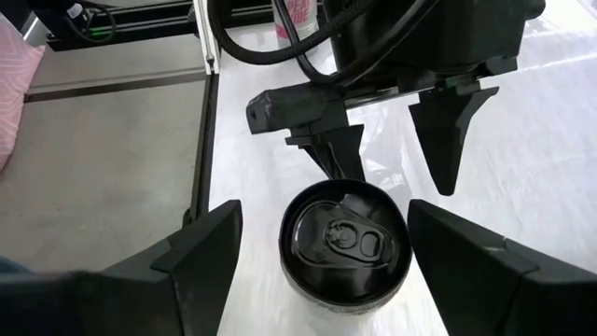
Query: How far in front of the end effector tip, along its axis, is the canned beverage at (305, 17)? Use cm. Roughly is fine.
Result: 33 cm
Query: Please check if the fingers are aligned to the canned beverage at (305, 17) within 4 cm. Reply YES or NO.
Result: NO
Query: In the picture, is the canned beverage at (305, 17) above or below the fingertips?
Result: above
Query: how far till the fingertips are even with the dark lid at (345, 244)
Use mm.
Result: 12 mm
